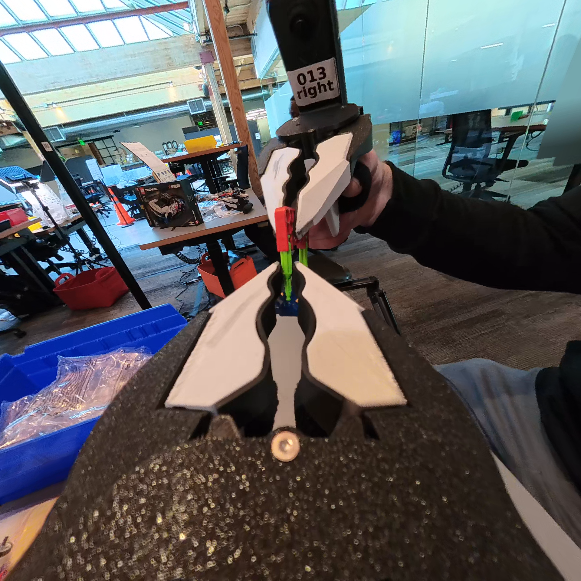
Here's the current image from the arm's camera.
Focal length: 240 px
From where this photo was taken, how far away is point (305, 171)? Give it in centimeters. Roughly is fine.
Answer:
Around 19cm.
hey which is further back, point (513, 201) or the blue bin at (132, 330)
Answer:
Point (513, 201).
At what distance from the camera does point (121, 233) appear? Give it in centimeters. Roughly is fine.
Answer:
Around 456cm.
